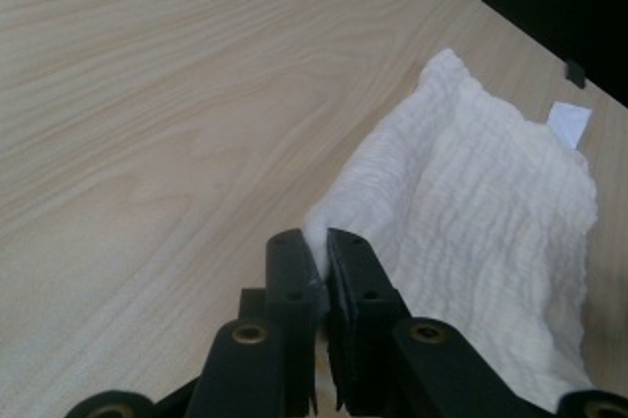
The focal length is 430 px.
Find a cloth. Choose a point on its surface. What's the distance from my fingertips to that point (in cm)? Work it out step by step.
Where the fingertips would meet: pixel (312, 262), depth ≈ 11.2 cm
Cloth: pixel (460, 191), depth ≈ 22.3 cm
Ahead = object depth - fingertip depth = 22.3 - 11.2 = 11.1 cm
Right of the fingertips ≈ 8.8 cm
Down from the fingertips ≈ -3.1 cm
Total distance = √(ahead² + right² + down²) = √(11.1² + 8.8² + (-3.1)²) = 14.5 cm
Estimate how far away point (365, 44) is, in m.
0.294
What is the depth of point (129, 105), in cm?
18.6
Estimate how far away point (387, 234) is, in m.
0.183
